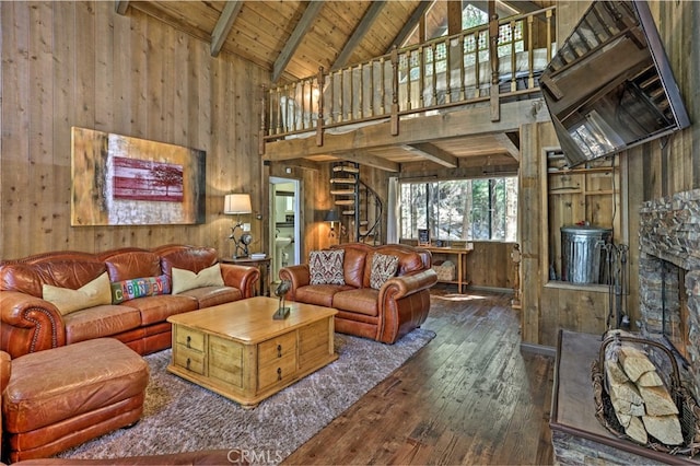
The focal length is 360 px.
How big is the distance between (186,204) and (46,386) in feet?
10.3

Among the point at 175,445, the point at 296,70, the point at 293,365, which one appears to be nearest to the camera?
the point at 175,445

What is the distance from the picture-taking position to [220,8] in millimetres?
4785

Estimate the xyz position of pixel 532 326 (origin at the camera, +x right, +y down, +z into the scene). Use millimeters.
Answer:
(1774, 911, 3539)

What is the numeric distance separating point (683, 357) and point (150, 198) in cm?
498

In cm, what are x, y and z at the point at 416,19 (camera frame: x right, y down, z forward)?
(119, -384, 652)

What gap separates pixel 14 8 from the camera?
3.35m

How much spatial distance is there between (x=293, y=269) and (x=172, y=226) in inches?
66.0

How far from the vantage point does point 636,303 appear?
9.93 feet

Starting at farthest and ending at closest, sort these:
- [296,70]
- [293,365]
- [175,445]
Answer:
[296,70], [293,365], [175,445]

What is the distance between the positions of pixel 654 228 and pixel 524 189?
1.37m

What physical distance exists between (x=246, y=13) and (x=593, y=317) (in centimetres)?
553

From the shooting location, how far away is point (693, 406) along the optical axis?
5.03 ft

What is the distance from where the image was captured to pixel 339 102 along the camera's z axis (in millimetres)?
4922

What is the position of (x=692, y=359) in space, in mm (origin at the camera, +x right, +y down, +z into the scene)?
(1578, 581, 1672)

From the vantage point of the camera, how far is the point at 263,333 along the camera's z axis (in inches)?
101

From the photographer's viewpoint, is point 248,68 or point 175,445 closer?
point 175,445

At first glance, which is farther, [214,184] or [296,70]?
[296,70]

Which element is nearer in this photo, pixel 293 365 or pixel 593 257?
pixel 293 365

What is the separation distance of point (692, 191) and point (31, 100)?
5.02 m

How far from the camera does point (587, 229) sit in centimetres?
325

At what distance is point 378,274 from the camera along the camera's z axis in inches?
164

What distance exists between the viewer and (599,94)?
2.21 metres
